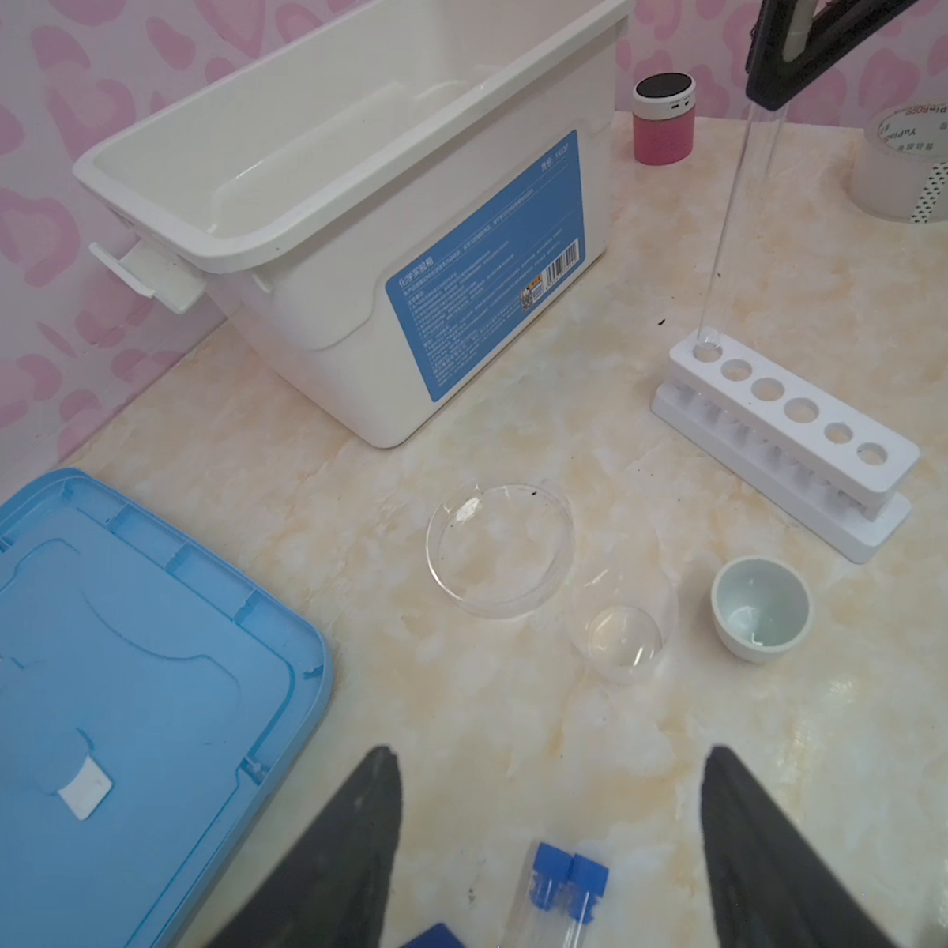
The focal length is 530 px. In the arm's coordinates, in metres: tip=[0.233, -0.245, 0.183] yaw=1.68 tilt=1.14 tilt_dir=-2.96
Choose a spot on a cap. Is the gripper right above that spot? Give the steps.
Cap: pixel (588, 874)
Where the gripper would land: (609, 859)
Gap right in the image ≈ -0.008 m
Gap up in the image ≈ -0.005 m
Image right, in the arm's axes = (cos(yaw), sin(yaw)) = (cos(1.68), sin(1.68)) = (-0.109, 0.994)
Image up, in the arm's axes = (-sin(yaw), cos(yaw)) = (-0.994, -0.109)
Move = gap right × image right + gap up × image up = -0.008 × (-0.109, 0.994) + (-0.005) × (-0.994, -0.109) = (0.006, -0.007) m
New position = tip + move = (0.233, -0.245) + (0.006, -0.007) = (0.239, -0.252) m
Distance to move = √(0.006² + (-0.007)²) = 0.009 m
Lined up (within 0.02 m)? 0.009 < 0.02, so yes
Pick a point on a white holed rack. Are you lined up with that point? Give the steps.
White holed rack: pixel (810, 449)
Where the gripper would land: (609, 859)
Gap right in the image ≈ 0.122 m
Gap up in the image ≈ 0.158 m
Image right, in the arm's axes = (cos(yaw), sin(yaw)) = (cos(1.68), sin(1.68)) = (-0.109, 0.994)
Image up, in the arm's axes = (-sin(yaw), cos(yaw)) = (-0.994, -0.109)
Move = gap right × image right + gap up × image up = 0.122 × (-0.109, 0.994) + 0.158 × (-0.994, -0.109) = (-0.170, 0.104) m
New position = tip + move = (0.233, -0.245) + (-0.170, 0.104) = (0.063, -0.141) m
Distance to move = √((-0.170)² + 0.104²) = 0.199 m
Lined up (within 0.02 m)? 0.199 ≥ 0.02, so no
